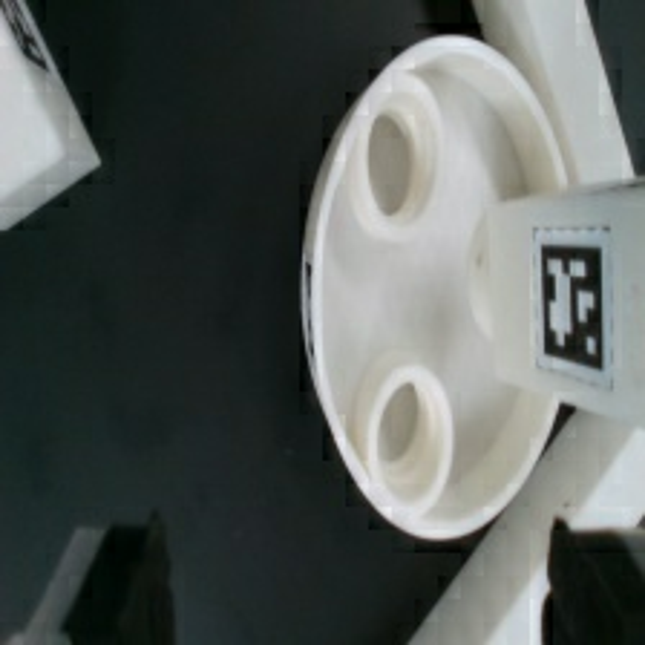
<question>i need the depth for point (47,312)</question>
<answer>Point (47,312) sits about 0.167 m away.</answer>
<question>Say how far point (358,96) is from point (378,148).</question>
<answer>It's about 0.015 m.</answer>
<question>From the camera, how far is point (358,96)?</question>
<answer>Roughly 0.181 m from the viewpoint.</answer>
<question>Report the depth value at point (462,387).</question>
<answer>0.190 m.</answer>
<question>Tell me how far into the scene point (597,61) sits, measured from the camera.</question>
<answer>I'd estimate 0.166 m.</answer>
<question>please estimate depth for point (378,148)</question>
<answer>It's roughly 0.178 m from the lens.</answer>
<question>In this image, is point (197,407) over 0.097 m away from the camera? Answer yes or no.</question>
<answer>Yes.</answer>
